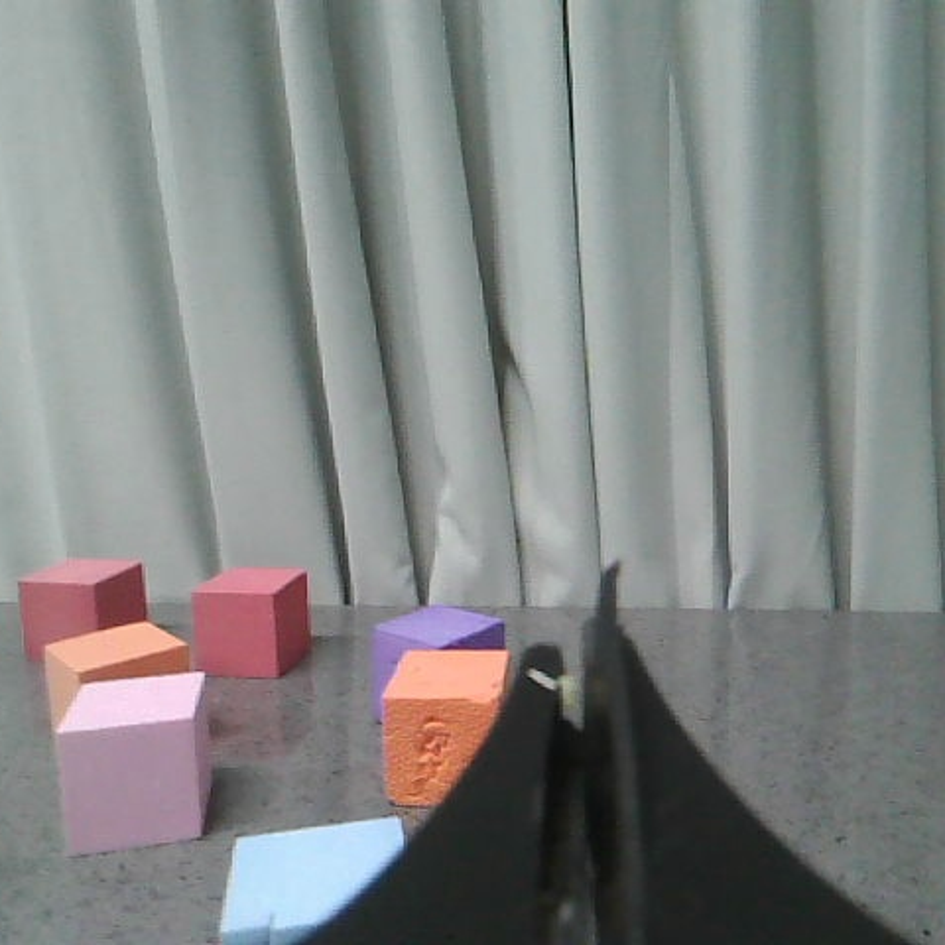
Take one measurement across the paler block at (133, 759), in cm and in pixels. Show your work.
True size ≈ 8.0 cm
Endpoints: (126, 681), (142, 845)
Size in pixels = √((142 − 126)² + (845 − 681)²) = 165 px
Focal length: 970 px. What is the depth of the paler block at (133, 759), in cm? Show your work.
Distance from the camera = focal length × true size / size in pixels = 970 × 8.0 / 165 = 47.0 cm
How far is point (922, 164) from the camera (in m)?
0.735
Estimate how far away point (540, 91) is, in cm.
74.2
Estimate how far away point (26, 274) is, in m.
0.799
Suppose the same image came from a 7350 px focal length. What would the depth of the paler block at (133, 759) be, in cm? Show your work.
Distance from the camera = focal length × true size / size in pixels = 7350 × 8.0 / 165 = 356.4 cm
